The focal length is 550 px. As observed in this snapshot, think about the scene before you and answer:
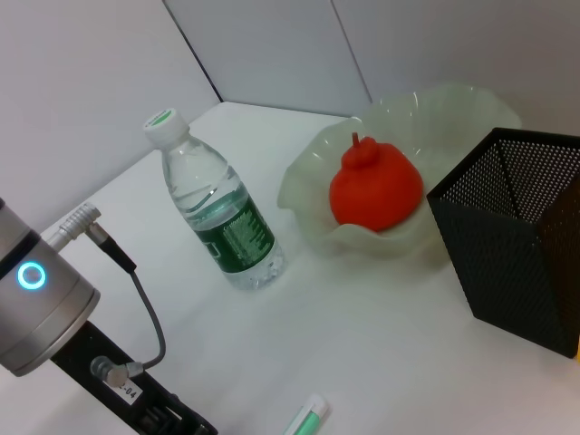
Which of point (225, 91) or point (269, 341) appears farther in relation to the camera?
point (225, 91)

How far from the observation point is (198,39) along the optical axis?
0.88 meters

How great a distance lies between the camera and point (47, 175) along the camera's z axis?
849 millimetres

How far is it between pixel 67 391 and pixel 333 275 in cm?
27.0

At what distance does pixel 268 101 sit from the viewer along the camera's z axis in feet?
2.76

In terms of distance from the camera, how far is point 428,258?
441 mm

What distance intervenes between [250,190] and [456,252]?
36.1cm

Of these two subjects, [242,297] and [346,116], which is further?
[346,116]

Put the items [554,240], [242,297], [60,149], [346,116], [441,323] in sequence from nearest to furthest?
1. [554,240]
2. [441,323]
3. [242,297]
4. [346,116]
5. [60,149]

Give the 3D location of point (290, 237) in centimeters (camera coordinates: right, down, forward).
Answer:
(-0.6, 1.9, 54.8)

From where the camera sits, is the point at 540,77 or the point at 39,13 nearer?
the point at 540,77

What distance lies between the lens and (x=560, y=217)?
286 millimetres

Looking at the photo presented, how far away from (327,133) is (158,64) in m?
0.45

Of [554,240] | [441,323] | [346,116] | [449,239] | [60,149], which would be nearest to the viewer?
[554,240]

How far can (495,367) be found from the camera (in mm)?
343

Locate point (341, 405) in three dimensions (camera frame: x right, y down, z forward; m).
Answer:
(0.030, 0.125, 0.370)

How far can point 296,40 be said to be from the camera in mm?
679

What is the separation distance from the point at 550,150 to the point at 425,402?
0.17m

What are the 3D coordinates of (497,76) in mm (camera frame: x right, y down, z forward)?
(177, -125, 486)

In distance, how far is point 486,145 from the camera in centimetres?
34.1

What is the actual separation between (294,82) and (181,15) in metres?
0.25

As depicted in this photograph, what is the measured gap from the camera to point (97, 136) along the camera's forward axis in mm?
873

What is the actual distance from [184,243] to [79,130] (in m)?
0.34
